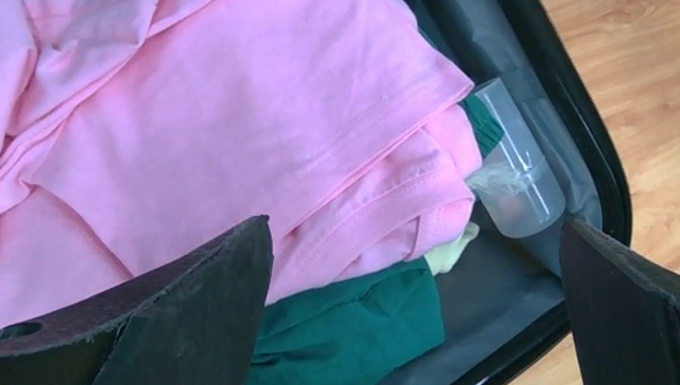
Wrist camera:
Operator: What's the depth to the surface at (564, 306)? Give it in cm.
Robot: The surface at (564, 306) sits 31 centimeters from the camera.
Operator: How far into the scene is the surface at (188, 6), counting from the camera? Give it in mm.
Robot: From the lens, the surface at (188, 6) is about 274 millimeters away.
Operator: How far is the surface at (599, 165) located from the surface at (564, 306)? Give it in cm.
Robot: In the real scene, the surface at (599, 165) and the surface at (564, 306) are separated by 9 centimeters, point to point.
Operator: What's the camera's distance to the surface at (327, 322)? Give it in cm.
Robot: The surface at (327, 322) lies at roughly 27 centimeters from the camera.
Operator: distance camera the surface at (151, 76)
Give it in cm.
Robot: The camera is separated from the surface at (151, 76) by 28 centimeters.
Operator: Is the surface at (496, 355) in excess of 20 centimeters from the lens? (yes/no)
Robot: Yes
